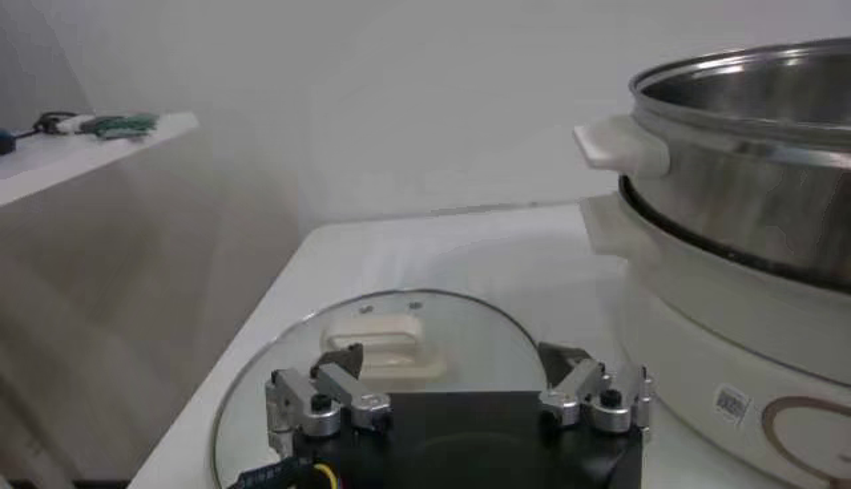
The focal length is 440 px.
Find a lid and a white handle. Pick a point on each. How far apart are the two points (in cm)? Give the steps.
Lid: pixel (450, 331), depth ≈ 43.2 cm
White handle: pixel (621, 148), depth ≈ 26.7 cm
Offset in the image plane ≈ 17.3 cm
Depth offset = 43.2 − 26.7 = 16.5 cm
Straight-line distance = √(offset in the image plane² + depth offset²) = √(17.3² + 16.5²) = 23.9 cm
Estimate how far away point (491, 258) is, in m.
0.56
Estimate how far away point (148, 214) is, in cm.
73.7
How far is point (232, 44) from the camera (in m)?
0.60
